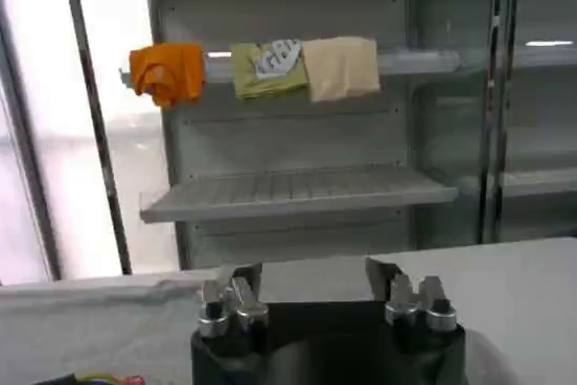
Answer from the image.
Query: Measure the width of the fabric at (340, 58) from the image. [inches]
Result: roughly 7.3 in
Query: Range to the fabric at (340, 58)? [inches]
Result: 35.3 in, roughly.
